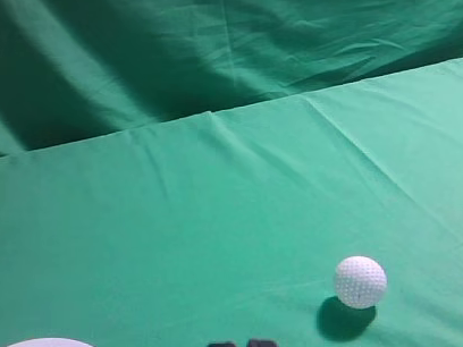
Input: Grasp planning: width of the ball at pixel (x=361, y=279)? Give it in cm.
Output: 3.7 centimeters
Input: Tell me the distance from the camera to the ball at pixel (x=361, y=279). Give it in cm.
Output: 41.1 centimeters
